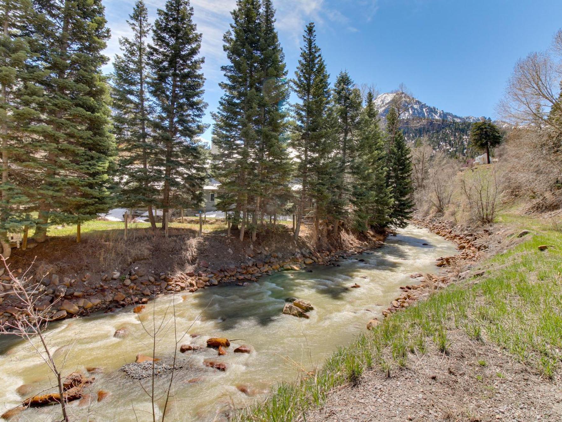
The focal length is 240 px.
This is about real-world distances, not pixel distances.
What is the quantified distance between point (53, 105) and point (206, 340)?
9972mm

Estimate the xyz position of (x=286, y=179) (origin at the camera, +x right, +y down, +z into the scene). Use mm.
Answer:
(391, -1937, 15034)

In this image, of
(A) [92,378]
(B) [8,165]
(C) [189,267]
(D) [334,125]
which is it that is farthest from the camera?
(D) [334,125]

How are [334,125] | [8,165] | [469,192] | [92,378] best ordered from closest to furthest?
[92,378] < [8,165] < [334,125] < [469,192]

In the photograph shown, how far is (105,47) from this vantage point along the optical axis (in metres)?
10.7

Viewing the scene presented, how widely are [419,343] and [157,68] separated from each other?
53.5 ft

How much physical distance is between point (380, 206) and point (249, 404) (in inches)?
799

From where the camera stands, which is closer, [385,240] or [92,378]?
[92,378]

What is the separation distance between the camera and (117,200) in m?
10.7

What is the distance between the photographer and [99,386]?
203 inches

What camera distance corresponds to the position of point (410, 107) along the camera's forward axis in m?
33.3

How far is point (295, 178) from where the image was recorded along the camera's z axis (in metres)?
16.1

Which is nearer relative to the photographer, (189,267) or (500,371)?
(500,371)

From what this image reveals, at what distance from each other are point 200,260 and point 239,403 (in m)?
8.69

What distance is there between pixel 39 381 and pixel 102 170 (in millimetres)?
7355

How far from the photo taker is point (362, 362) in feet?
13.8

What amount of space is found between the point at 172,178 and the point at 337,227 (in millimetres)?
12458

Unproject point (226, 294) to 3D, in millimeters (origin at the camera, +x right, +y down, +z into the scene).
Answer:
(-2247, 3512, 10300)

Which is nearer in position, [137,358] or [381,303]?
[137,358]

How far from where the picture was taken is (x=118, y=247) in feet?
35.8

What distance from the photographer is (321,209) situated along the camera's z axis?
54.9ft

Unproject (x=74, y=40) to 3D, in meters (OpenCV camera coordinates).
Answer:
(-8.37, -6.93, 10.16)

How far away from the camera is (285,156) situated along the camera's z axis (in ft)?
47.4
